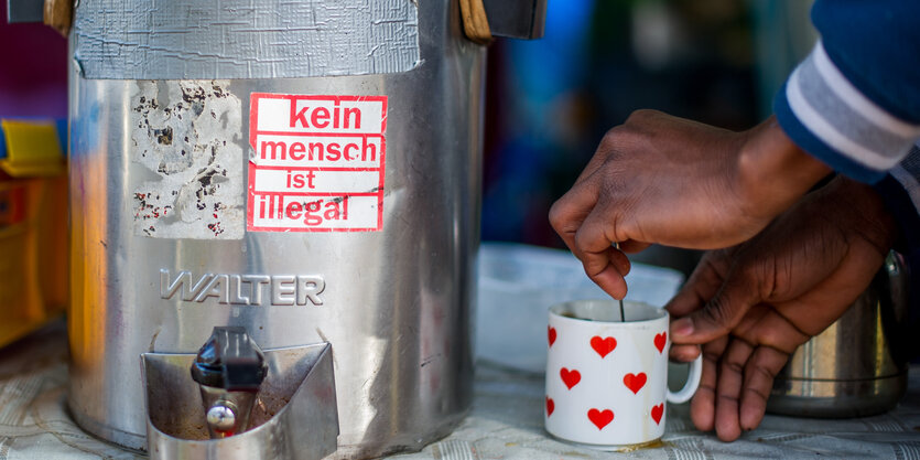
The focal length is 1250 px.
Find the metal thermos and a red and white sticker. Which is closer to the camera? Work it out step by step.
Metal thermos: pixel (853, 356), depth: about 95.7 cm
Red and white sticker: pixel (316, 162), depth: about 80.1 cm
Depths: 80.1 < 95.7
Closer: red and white sticker
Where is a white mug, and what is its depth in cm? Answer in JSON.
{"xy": [609, 373], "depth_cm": 86.2}
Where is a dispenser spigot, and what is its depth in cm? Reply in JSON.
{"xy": [228, 380], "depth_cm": 73.5}
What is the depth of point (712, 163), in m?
0.79
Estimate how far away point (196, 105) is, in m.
0.80
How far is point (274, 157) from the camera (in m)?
0.80
